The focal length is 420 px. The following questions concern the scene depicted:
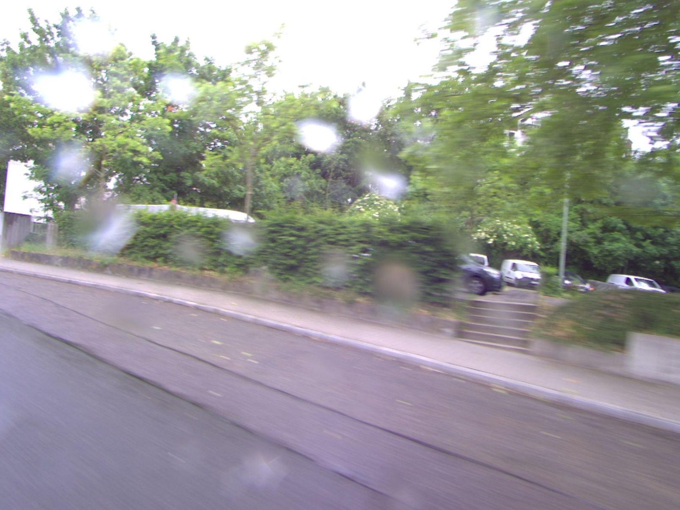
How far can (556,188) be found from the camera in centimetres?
939

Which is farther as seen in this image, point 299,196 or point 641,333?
point 299,196

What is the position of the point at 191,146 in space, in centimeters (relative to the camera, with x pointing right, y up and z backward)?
(-716, 504, -2072)

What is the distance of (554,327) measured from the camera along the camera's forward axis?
8075 mm

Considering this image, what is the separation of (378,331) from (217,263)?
21.2 ft

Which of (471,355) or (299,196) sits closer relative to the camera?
(471,355)

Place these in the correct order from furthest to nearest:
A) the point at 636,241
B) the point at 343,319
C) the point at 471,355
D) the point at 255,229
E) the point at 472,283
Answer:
the point at 636,241 > the point at 472,283 > the point at 255,229 > the point at 343,319 > the point at 471,355

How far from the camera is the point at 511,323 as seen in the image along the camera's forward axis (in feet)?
29.6

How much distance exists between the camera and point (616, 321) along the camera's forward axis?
24.3 ft

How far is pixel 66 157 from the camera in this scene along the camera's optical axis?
19529 millimetres

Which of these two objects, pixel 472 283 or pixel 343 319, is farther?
pixel 472 283

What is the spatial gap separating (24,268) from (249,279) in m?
7.73

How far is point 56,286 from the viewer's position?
36.3 feet

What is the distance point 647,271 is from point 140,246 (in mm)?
33591

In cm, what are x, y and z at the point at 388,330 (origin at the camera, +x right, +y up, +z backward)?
(105, -158, -899)

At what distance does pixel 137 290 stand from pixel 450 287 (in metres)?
8.07

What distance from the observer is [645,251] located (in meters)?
30.4

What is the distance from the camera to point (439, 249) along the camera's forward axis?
31.8 feet

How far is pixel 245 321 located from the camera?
899 cm

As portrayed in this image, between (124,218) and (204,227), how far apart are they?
388 centimetres

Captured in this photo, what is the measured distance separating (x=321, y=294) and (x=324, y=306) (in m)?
0.31

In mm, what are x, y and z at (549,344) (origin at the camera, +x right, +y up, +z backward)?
(3980, -1628, -7805)

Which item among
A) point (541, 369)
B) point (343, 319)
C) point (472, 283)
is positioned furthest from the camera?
point (472, 283)
